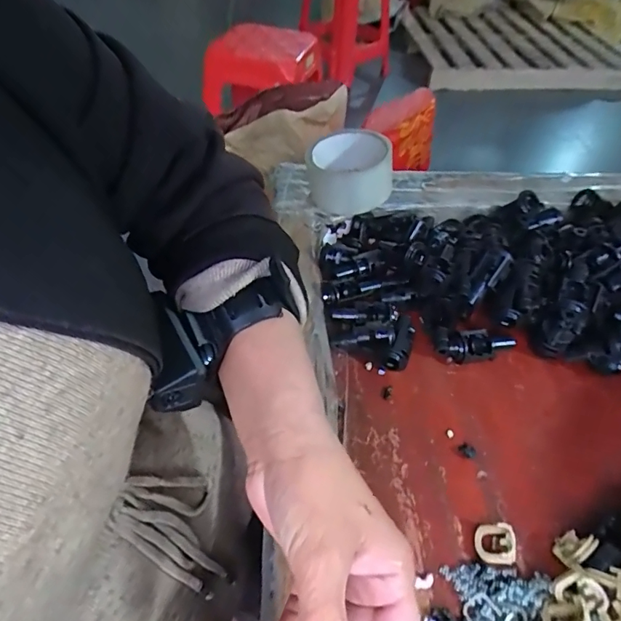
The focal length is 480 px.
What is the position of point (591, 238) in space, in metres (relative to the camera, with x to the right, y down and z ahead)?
(0.271, -0.069, 0.459)

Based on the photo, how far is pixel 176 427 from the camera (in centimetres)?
30.8

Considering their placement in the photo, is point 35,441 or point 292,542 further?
point 292,542

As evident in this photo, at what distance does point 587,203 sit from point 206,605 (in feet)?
1.667

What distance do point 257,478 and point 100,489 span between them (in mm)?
69

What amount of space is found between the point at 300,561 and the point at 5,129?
7.87 inches

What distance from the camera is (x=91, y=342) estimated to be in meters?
0.173

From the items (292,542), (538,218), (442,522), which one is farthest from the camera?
(538,218)

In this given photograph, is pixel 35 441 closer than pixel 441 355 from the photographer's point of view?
Yes

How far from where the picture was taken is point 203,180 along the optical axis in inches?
10.99

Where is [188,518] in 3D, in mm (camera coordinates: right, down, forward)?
(-73, 124, 285)

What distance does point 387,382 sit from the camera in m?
0.392

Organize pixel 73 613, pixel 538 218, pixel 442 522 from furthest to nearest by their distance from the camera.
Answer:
pixel 538 218
pixel 442 522
pixel 73 613

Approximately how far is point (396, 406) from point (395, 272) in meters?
0.135

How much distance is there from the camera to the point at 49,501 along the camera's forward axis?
15.8cm

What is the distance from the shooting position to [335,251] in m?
0.459

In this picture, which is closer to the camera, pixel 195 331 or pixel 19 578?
pixel 19 578

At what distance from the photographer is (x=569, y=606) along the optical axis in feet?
0.884

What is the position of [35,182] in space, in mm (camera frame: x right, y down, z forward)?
(-104, -49, 181)

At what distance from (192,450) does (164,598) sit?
0.083 m

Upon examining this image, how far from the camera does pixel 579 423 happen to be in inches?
14.70

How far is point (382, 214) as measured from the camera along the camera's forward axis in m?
0.506

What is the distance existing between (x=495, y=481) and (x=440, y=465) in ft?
0.130
